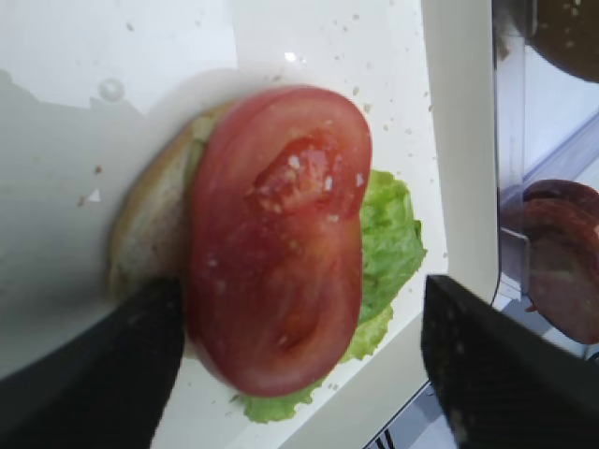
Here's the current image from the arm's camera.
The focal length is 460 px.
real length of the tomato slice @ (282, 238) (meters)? Around 0.089 m long.
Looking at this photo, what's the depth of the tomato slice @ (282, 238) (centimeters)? About 13.2 cm.
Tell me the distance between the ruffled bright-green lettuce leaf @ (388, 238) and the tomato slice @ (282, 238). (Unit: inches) About 2.1 in, straight-line.
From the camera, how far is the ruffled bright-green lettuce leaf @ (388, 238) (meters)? The camera is 0.168 m from the ruffled bright-green lettuce leaf @ (388, 238).
